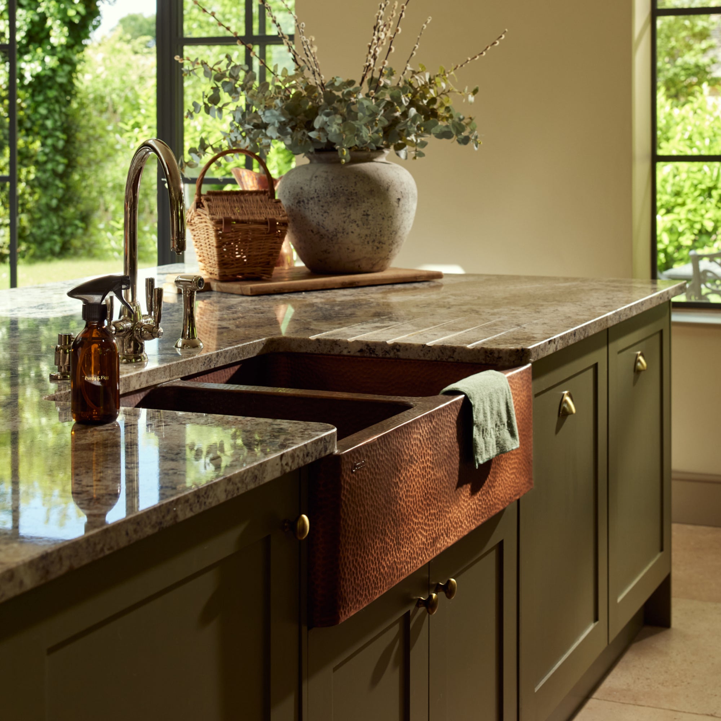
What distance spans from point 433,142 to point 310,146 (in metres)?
1.37

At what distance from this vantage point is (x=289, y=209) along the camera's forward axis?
266 cm

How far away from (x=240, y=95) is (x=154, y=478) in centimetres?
187

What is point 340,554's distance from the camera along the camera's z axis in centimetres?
118

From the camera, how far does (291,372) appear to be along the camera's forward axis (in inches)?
72.6

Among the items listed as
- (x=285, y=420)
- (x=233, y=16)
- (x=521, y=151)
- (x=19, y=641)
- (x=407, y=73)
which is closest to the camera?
(x=19, y=641)

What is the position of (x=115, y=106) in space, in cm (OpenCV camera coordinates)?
(-277, -288, 1138)

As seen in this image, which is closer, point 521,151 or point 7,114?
point 521,151

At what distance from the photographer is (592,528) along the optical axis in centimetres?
219

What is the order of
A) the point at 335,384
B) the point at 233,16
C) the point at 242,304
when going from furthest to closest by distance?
the point at 233,16 > the point at 242,304 > the point at 335,384

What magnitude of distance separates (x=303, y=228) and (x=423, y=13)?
155 cm

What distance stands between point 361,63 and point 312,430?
9.95ft

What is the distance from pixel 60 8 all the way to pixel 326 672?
1120cm

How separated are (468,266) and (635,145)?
2.48 feet

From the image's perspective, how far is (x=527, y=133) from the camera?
146 inches

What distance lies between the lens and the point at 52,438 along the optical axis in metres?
1.11

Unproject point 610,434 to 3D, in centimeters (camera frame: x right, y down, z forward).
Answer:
(57, 17, 230)

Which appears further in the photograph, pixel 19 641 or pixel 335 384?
pixel 335 384

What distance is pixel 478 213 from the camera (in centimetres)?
384

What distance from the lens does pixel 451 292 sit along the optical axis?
255cm

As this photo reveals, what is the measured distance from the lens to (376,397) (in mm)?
1497

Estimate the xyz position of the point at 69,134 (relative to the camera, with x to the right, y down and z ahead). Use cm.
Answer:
(-329, -255, 1135)
